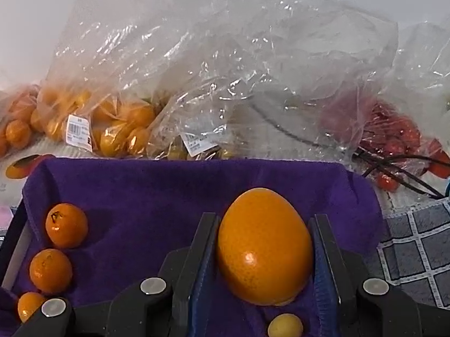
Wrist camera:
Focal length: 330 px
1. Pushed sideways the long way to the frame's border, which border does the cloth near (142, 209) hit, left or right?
right
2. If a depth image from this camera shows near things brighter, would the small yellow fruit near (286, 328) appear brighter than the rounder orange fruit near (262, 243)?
no
